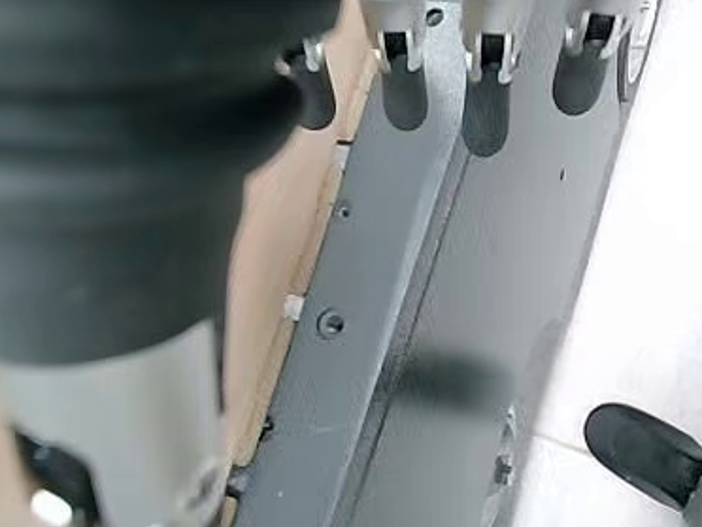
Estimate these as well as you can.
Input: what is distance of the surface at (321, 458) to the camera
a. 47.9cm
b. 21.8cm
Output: b
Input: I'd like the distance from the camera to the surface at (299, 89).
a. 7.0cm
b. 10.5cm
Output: a
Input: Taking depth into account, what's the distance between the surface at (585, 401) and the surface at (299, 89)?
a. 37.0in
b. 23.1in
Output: b
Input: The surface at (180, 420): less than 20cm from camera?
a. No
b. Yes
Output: b
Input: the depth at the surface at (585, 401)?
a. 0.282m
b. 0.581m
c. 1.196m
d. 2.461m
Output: b
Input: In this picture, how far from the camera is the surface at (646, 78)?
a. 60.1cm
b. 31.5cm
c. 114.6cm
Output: a
